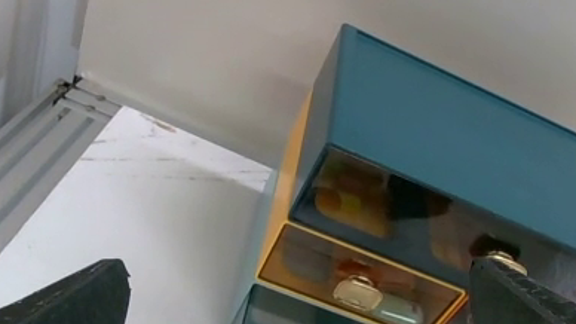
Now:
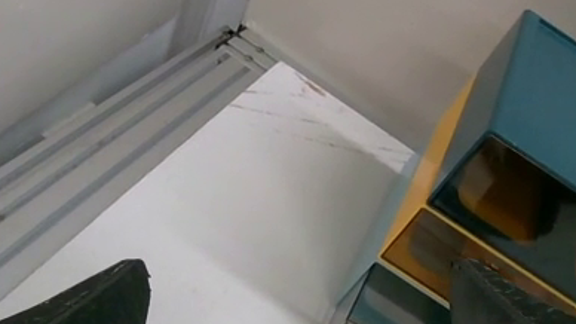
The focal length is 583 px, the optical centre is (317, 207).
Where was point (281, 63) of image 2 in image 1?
[125, 107]
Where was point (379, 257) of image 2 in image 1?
[256, 278]
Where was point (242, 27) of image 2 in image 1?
[77, 78]
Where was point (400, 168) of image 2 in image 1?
[262, 187]
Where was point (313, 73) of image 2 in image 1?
[160, 111]
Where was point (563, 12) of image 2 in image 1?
[378, 19]
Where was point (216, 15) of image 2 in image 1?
[47, 69]
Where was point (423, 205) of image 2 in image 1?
[286, 221]
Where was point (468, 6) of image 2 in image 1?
[293, 26]
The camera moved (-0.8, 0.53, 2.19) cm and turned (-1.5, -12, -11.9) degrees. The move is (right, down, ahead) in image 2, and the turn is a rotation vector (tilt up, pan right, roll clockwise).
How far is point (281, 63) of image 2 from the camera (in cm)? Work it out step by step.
In image 1: (125, 107)
Lens distortion: small
Corrected for the turn = (125, 107) rotated by (1.5, 12, 11.9) degrees = (277, 72)
Shift in y = 72 − 63 = 9 px, too small to triangulate
Depth ≈ 72.7 cm
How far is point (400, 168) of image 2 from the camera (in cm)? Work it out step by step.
In image 1: (262, 187)
Lens distortion: small
Corrected for the turn = (262, 187) rotated by (1.5, 12, 11.9) degrees = (391, 173)
Shift in x = 391 − 400 = -9 px, too small to triangulate
Depth ≈ 69.5 cm
